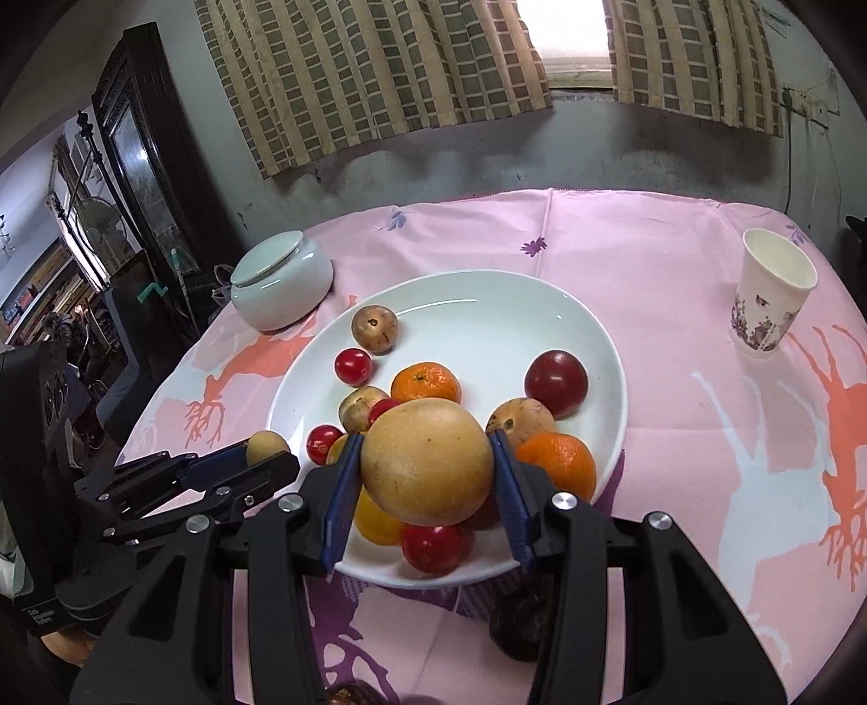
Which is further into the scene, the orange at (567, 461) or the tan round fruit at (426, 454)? the orange
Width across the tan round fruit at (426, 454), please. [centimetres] approximately 4.3 cm
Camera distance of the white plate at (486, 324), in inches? approximately 10.7 in
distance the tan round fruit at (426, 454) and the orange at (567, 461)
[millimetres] approximately 67 mm
